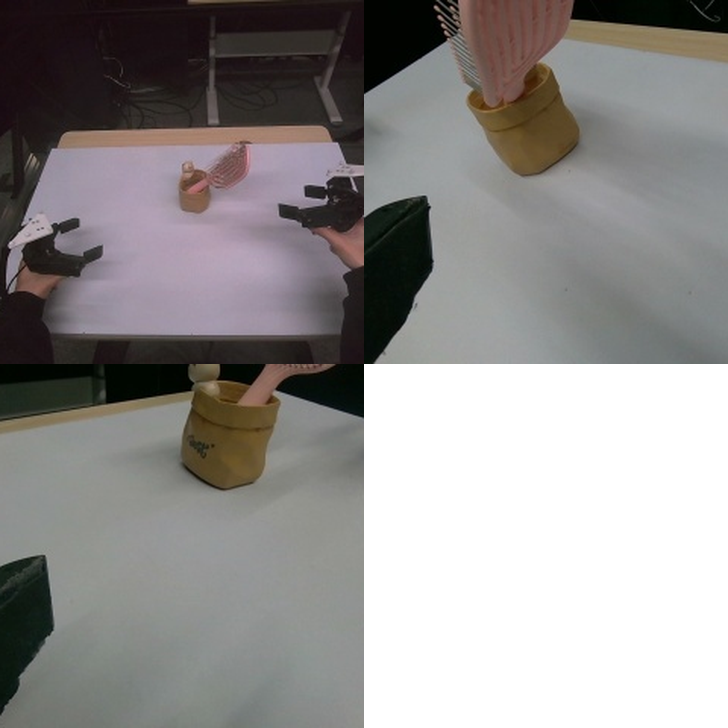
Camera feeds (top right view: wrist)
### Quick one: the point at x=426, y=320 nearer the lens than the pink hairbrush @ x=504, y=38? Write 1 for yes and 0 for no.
0

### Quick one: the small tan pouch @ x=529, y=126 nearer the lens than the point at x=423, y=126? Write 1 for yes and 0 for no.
1

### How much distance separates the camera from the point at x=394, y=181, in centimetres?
Around 37.4 centimetres.

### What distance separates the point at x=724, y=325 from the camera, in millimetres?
It's about 179 millimetres away.

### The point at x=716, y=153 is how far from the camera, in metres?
Somewhere near 0.262 metres.

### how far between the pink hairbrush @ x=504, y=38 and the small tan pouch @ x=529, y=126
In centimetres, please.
About 9.5 centimetres, straight-line.

